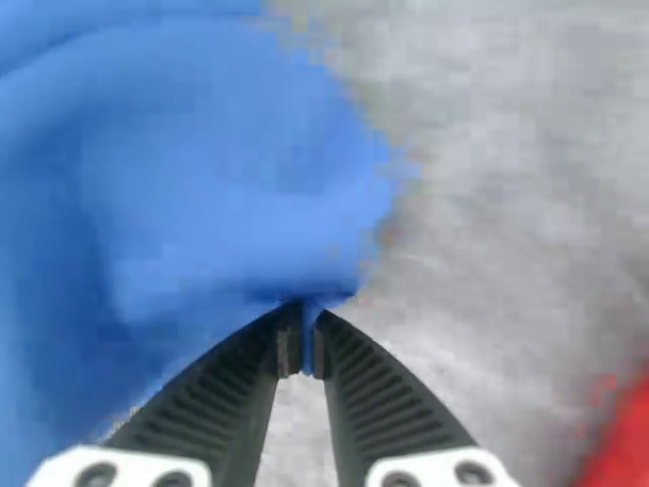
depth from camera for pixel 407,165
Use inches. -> 5.2 inches.
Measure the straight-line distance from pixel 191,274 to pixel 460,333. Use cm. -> 8.6 centimetres.
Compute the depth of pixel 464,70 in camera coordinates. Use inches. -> 4.9 inches.
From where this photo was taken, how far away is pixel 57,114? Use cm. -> 11.5 centimetres.
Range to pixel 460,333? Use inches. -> 5.8 inches.
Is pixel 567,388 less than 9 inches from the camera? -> Yes.
